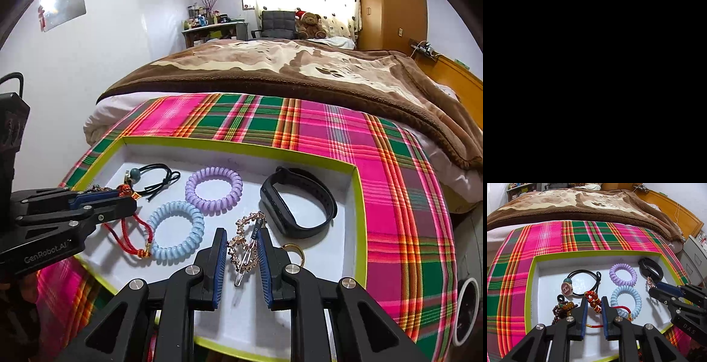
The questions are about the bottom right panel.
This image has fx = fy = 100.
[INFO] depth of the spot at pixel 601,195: 1022 mm.
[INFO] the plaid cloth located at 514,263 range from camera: 151 mm.
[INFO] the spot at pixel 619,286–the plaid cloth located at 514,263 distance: 207 mm.
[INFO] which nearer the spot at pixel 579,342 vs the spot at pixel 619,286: The spot at pixel 579,342.
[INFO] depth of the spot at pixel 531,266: 119 mm.
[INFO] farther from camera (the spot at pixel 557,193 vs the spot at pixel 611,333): The spot at pixel 557,193.
